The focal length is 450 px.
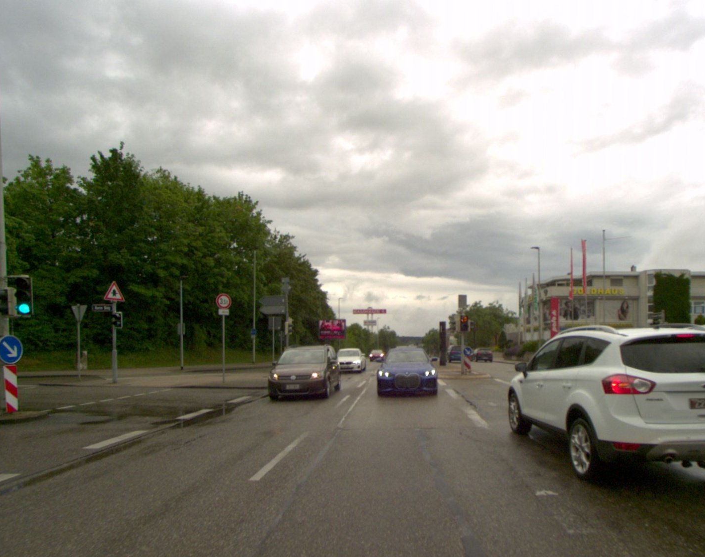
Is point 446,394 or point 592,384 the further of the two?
point 446,394

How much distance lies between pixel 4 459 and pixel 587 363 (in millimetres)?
8493

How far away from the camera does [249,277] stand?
4520 cm

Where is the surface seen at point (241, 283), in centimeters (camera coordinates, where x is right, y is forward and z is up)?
(-972, 4233, -75)

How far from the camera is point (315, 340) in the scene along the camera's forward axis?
257ft

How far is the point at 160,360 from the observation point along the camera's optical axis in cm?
3632

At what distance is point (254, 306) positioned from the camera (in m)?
50.5

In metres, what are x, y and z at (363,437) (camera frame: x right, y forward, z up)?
(0.23, 7.92, -2.90)

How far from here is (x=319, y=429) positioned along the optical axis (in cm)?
876

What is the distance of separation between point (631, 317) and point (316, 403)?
67.1 m

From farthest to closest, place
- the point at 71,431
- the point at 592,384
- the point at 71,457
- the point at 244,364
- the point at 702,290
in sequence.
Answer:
the point at 702,290 > the point at 244,364 > the point at 71,431 > the point at 71,457 > the point at 592,384

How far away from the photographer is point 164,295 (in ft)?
115

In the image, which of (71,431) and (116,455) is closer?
(116,455)

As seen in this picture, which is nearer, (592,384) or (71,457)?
(592,384)

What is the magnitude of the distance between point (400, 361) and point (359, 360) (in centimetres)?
1107

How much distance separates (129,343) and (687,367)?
1469 inches

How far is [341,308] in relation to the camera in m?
78.0

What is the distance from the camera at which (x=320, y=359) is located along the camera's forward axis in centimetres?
1500

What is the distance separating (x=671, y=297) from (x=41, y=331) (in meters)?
71.9

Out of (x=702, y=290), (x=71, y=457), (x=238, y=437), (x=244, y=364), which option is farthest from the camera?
(x=702, y=290)

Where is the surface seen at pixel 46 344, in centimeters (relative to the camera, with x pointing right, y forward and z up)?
(-1929, 3079, -441)

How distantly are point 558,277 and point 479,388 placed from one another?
61.5 meters

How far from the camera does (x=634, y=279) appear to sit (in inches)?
2555
